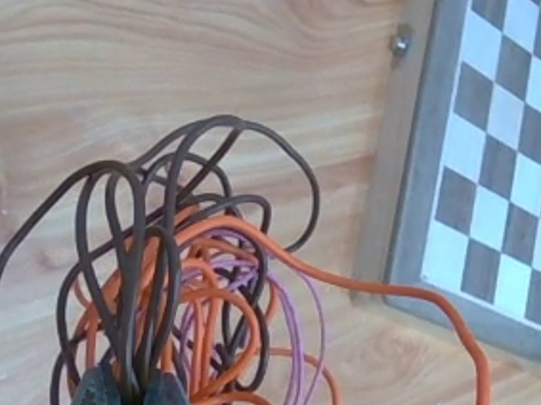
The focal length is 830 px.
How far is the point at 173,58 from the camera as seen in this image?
38.3 cm

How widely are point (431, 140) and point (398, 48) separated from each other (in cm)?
5.7

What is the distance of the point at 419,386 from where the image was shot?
0.47 meters

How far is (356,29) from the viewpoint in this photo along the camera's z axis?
1.526ft

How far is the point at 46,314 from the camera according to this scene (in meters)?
0.33

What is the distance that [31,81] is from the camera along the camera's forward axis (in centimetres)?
33.4

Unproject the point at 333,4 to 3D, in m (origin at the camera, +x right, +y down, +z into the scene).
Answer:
(0.030, -0.102, 0.455)

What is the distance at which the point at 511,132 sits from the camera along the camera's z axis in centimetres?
50.6

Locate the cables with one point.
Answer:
(195, 276)

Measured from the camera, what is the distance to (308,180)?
0.42 metres

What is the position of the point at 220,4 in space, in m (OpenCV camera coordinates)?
(-0.025, -0.093, 0.404)

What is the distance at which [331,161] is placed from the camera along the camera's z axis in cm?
44.5
